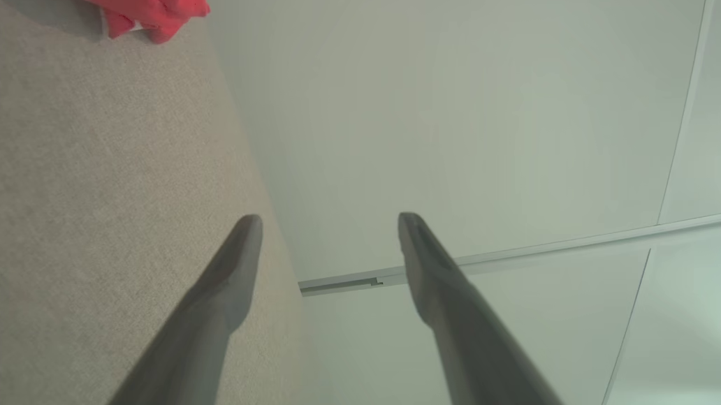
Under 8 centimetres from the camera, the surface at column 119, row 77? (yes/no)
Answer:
no
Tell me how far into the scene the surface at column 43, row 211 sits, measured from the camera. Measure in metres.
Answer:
It's about 0.138 metres away.
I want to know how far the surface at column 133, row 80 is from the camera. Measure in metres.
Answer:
I'd estimate 0.208 metres.
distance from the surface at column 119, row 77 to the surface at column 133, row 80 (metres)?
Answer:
About 0.013 metres apart.
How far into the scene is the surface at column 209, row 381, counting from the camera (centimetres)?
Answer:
6.5 centimetres.
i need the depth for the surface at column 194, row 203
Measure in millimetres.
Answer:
Estimated at 257 millimetres.
